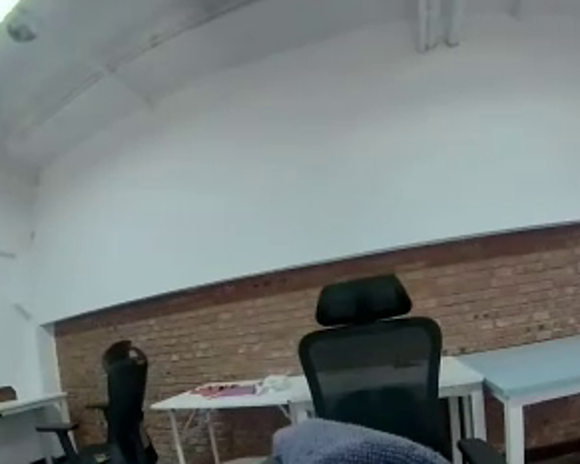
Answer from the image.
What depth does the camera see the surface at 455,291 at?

roughly 1.56 m

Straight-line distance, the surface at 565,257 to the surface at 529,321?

roughly 0.45 m

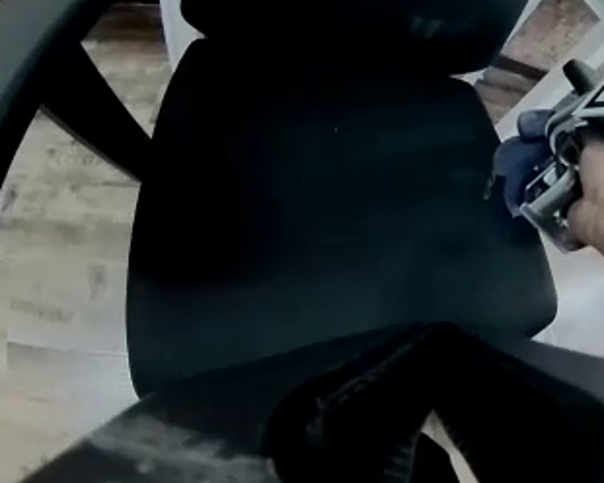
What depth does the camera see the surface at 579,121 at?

roughly 0.14 m

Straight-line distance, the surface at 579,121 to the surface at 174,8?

roughly 0.75 m

